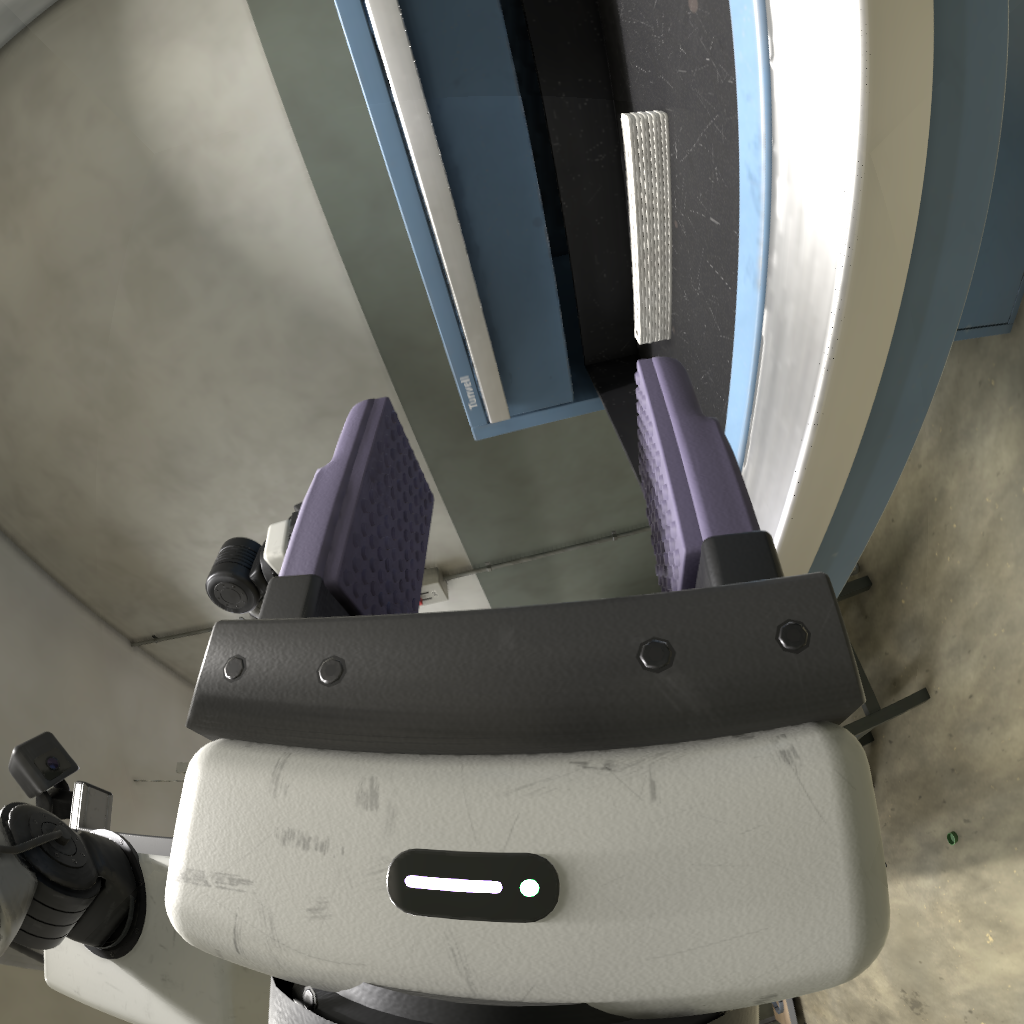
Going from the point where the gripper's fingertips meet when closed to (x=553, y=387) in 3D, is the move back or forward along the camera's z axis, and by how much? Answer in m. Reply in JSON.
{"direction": "forward", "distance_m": 0.481}

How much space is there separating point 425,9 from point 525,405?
44.7 centimetres

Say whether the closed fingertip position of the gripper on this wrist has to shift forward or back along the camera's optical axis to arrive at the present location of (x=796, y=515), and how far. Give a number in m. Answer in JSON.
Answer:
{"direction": "forward", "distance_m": 0.037}

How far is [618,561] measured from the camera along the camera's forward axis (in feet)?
5.690

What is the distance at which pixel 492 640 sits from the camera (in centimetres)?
6.7

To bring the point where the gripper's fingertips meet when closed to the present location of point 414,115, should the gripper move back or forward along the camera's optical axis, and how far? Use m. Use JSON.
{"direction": "forward", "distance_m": 0.208}

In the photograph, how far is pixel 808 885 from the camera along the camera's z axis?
0.039 meters

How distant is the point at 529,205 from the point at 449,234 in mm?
86

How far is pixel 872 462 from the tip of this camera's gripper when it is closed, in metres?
0.183

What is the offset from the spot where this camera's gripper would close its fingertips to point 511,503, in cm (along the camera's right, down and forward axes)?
(-0.4, -0.4, 131.2)

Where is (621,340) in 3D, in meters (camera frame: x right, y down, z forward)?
(0.136, -0.214, 0.627)

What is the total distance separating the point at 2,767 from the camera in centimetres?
91.1

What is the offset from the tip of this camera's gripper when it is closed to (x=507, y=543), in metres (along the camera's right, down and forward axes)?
(-0.016, 0.112, 1.439)

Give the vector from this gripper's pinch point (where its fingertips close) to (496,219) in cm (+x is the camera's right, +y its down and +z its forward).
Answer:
(-1.8, -25.8, 32.0)

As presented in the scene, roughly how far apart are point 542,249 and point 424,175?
5.77 inches

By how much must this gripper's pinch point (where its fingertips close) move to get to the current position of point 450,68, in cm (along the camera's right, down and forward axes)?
(-5.5, -35.4, 20.4)

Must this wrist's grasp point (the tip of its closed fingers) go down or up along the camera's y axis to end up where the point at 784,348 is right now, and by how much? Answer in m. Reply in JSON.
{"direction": "up", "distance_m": 0.030}

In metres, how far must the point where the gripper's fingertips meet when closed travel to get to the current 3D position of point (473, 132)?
0.405

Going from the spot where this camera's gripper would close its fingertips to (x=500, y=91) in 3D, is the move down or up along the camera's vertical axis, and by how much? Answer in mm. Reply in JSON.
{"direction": "up", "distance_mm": 343}

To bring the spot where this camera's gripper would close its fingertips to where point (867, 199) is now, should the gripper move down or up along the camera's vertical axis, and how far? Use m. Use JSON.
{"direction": "up", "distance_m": 0.050}
